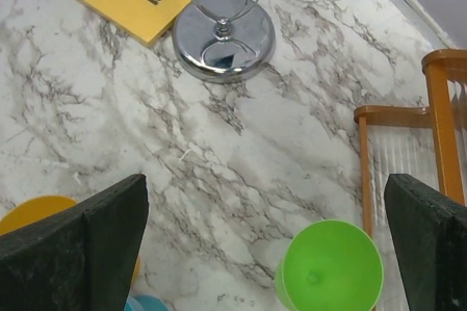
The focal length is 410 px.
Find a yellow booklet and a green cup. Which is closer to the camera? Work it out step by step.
Yellow booklet: pixel (144, 8), depth ≈ 59.2 cm
Green cup: pixel (329, 279), depth ≈ 40.6 cm
Compare the depths: 40.6 < 59.2
Answer: green cup
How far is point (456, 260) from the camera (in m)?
0.091
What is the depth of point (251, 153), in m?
0.536
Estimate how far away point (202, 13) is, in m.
0.588
